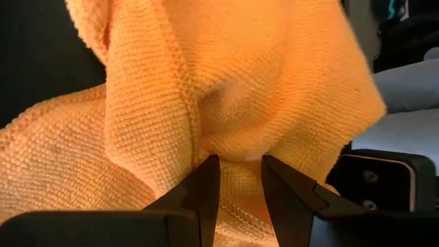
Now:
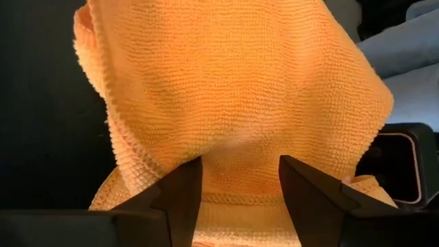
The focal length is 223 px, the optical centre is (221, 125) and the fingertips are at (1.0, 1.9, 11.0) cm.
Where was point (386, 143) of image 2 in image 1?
[382, 169]
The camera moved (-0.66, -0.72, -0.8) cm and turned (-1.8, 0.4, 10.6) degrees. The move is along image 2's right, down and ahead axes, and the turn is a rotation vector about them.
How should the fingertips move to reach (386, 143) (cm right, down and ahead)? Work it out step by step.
Match in image 1: (382, 169)
Lens distortion: small
With the camera's turn undone = (382, 169) rotated by (1.8, -0.4, -10.6) degrees = (384, 132)
Shift in y = 132 - 143 = -11 px
Pixels from centre = 132 - 125 = 7 px
Depth = (focal length * move down - pixels from centre * move ahead) / shift = (223 * (-0.72) - 7 * (-0.8)) / (-11) = (-160.56 - (-5.6)) / (-11) = -154.96 / (-11) = 14.1 cm
Right of the camera ≈ 10.6 cm
Down from the camera ≈ 1.2 cm
Offset = (right, down, depth) - fingertips = (10.6, 1.2, 14.1) - (1.0, 1.9, 11.0) = (9.6, -0.7, 3.1) cm
Between the fingers? no
